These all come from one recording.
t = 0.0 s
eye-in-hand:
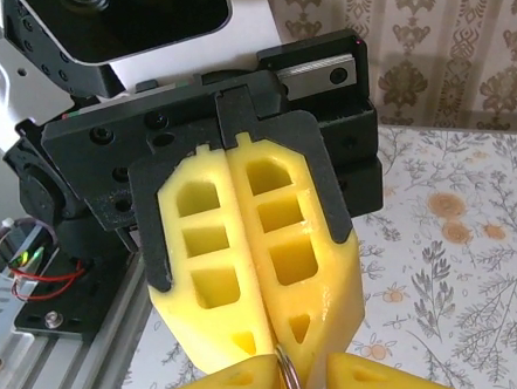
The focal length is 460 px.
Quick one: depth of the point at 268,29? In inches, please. The point at 268,29 sits about 5.7 inches away.
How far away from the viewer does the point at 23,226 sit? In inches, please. Depth: 19.2 inches.
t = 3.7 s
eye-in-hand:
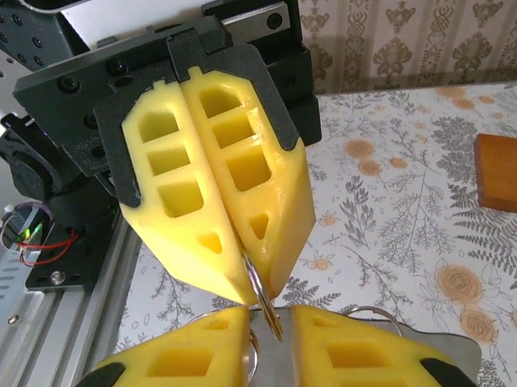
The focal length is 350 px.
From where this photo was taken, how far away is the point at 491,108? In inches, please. It's roughly 20.5 inches from the lens.
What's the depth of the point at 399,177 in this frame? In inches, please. 17.1 inches or so.
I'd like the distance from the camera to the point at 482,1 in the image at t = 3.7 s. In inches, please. Around 21.9 inches.
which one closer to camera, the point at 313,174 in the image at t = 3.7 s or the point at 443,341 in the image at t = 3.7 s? It looks like the point at 443,341 in the image at t = 3.7 s is nearer.
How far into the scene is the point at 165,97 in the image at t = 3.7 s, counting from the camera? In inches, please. That's 4.1 inches.
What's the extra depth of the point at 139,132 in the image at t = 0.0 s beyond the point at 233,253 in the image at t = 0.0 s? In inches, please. 1.2 inches.
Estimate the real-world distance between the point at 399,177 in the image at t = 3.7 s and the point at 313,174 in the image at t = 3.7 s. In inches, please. Looks like 4.2 inches.
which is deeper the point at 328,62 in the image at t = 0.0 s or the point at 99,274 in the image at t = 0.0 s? The more distant is the point at 99,274 in the image at t = 0.0 s.
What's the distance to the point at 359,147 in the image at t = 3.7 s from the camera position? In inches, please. Somewhere near 19.0 inches.
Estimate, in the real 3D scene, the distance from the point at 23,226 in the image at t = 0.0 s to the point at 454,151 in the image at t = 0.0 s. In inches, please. My estimate is 19.4 inches.
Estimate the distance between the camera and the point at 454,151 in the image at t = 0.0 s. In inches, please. The point at 454,151 in the image at t = 0.0 s sits about 21.4 inches away.
